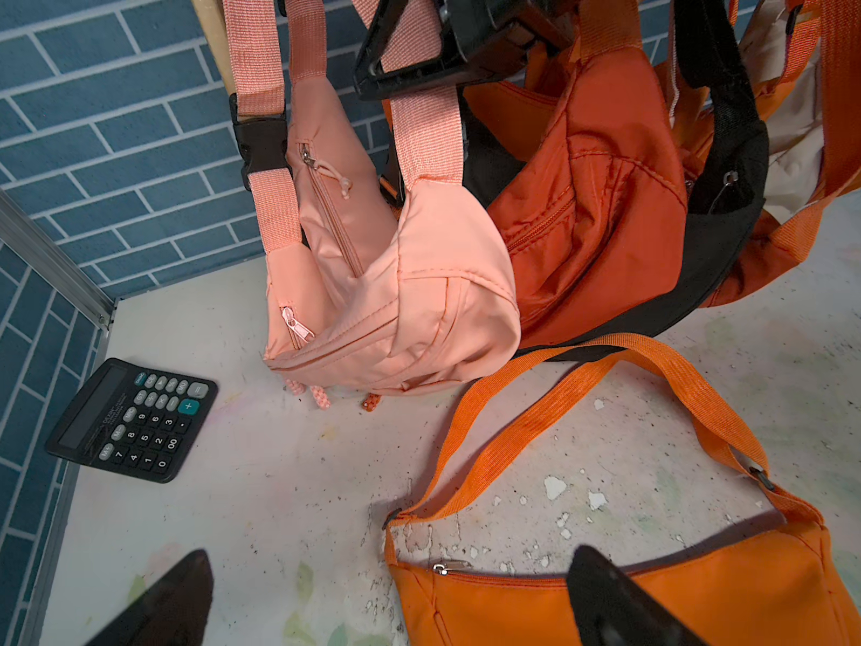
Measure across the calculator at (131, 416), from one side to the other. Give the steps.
Real size ≈ 12.0 cm
Opposite edges: (118, 472), (143, 367)
Size in the image = √((143 - 118)² + (472 - 367)²) = 108 px
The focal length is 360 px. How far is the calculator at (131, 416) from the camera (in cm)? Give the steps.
Depth = focal length × real size / size in the image = 360 × 12.0 / 108 = 40.0 cm
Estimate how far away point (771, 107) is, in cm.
31.9
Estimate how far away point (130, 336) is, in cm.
52.4
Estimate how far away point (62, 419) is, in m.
0.41
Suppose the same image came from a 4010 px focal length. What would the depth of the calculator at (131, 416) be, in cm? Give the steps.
Depth = focal length × real size / size in the image = 4010 × 12.0 / 108 = 445.6 cm
